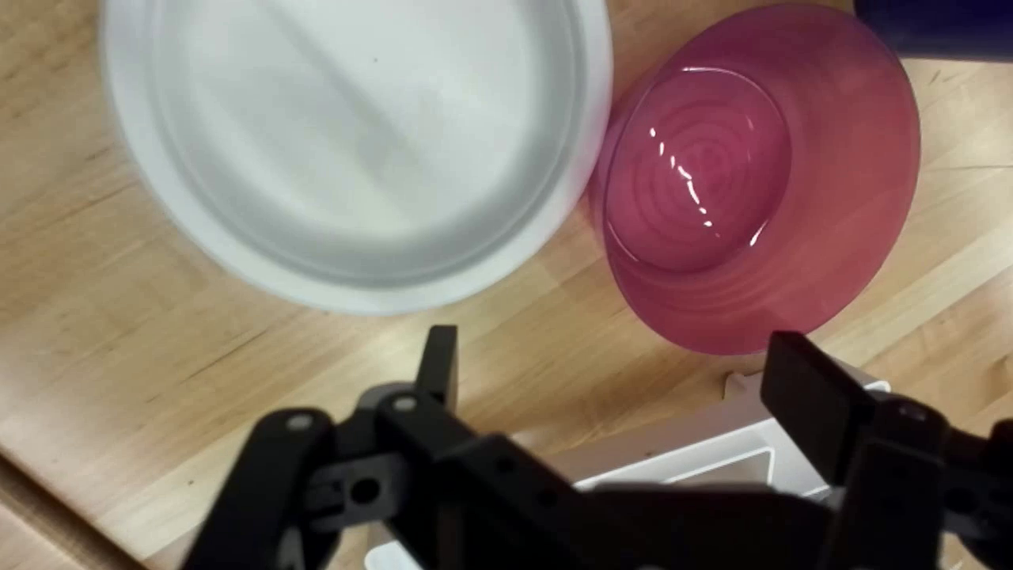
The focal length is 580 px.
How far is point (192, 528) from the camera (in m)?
0.242
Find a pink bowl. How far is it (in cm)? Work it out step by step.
Position in the image: (757, 171)
Endpoints: (662, 65), (859, 292)
Span in the image = √((859 − 662)² + (292 − 65)²) = 301 px
True span ≈ 12.2 cm
Distance from the camera = focal length × true span / span in the image = 580 × 12.2 / 301 = 23.5 cm
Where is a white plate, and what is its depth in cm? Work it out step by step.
Position in the image: (364, 135)
Endpoints: (134, 156), (595, 156)
Span in the image = 595 − 134 = 461 px
True span ≈ 14.9 cm
Distance from the camera = focal length × true span / span in the image = 580 × 14.9 / 461 = 18.7 cm
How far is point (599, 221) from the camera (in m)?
0.221
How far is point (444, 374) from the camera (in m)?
0.129
